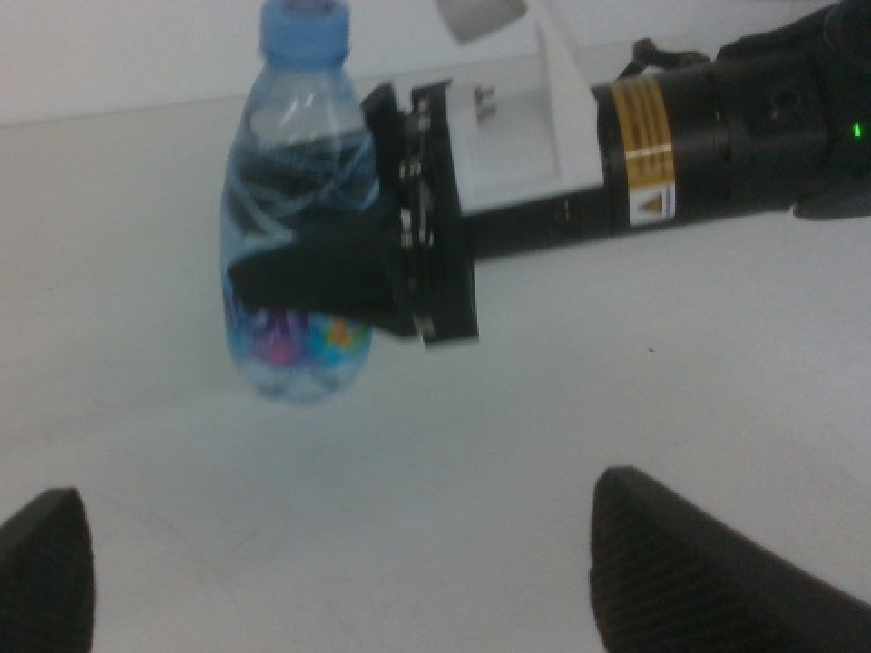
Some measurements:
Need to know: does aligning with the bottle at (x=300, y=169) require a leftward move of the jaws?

Yes

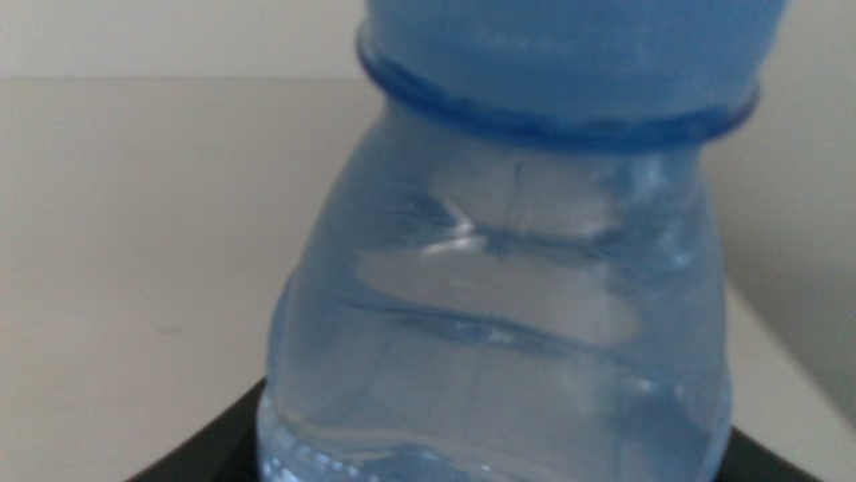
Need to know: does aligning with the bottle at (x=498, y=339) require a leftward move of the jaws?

No

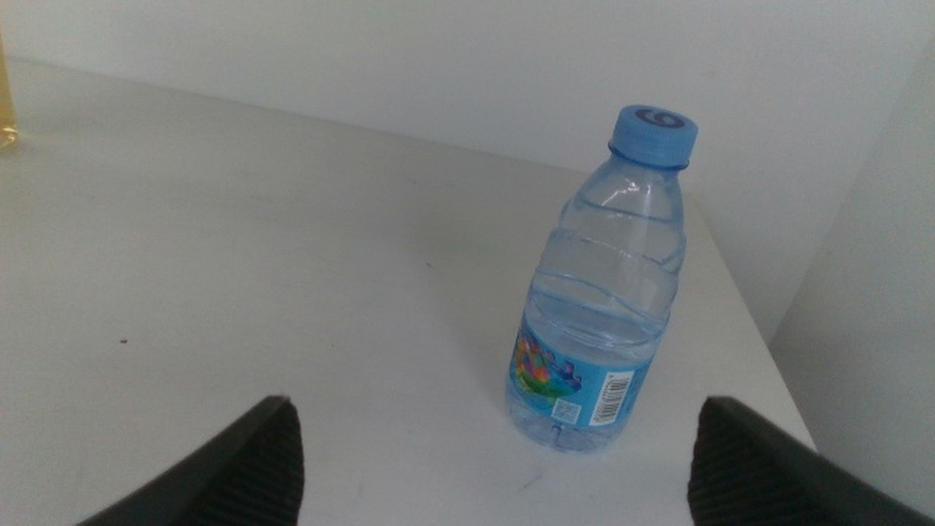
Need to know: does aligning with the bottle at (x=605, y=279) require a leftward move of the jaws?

No

